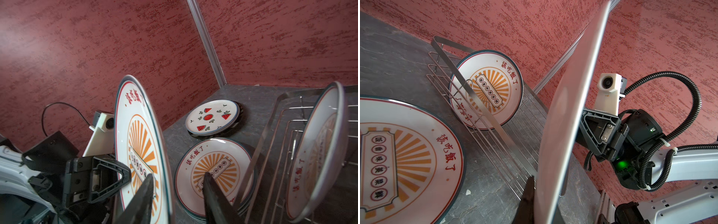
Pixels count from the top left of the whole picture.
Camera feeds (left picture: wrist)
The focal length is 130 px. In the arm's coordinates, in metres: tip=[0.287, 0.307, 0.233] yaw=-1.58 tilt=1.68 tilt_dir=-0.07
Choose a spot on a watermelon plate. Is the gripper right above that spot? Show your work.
Watermelon plate: at (210, 116)
Going straight down, the gripper lands at: (175, 181)
Offset right in the picture ≈ 0.067 m
Offset up in the picture ≈ 0.390 m
Picture right, in the arm's axes = (cos(yaw), sin(yaw)) = (cos(-1.58), sin(-1.58)) = (-0.009, -1.000)
Picture up, in the arm's axes = (-sin(yaw), cos(yaw)) = (1.000, -0.009)
Move = offset right * picture right + offset up * picture up = 0.067 * (-0.009, -1.000) + 0.390 * (1.000, -0.009) = (0.389, -0.071) m
Target = tip + move = (0.287, 0.307) + (0.389, -0.071) = (0.676, 0.236) m
Length of the move = sqrt(0.389^2 + (-0.071)^2) = 0.395 m
Lined up (within 0.02 m)? 0.395 >= 0.02, so no
